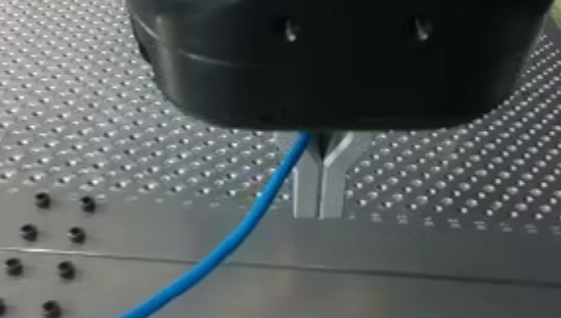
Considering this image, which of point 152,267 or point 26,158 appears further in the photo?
point 26,158

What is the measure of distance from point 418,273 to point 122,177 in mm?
222

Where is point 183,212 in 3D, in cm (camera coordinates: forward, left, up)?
(41.6, 6.8, -3.8)

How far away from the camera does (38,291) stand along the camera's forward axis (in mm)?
349

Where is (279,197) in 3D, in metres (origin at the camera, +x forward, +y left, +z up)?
(0.443, 0.001, -0.029)

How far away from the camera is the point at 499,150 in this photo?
0.534m

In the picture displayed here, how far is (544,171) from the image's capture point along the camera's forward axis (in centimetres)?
51.7

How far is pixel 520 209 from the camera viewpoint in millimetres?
471

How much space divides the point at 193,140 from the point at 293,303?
0.178 metres

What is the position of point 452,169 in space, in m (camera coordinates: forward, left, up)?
(0.501, -0.144, -0.009)

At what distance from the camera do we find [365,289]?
0.383 m

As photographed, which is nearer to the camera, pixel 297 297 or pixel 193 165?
pixel 297 297

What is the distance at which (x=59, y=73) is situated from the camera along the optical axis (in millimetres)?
540

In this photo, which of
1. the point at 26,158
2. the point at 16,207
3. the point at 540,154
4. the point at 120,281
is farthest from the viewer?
the point at 540,154

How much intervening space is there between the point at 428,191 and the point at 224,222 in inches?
6.66

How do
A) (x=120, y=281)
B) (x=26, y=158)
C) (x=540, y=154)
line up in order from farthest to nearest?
1. (x=540, y=154)
2. (x=26, y=158)
3. (x=120, y=281)

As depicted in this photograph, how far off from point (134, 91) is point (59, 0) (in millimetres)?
200

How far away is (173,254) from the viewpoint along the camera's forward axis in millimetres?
385

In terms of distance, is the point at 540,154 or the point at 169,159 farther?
the point at 540,154

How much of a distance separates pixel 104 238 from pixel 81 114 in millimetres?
147

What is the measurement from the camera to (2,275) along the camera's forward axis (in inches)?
13.93

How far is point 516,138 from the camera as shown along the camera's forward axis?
55.4 centimetres

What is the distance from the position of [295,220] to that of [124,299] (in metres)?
0.133
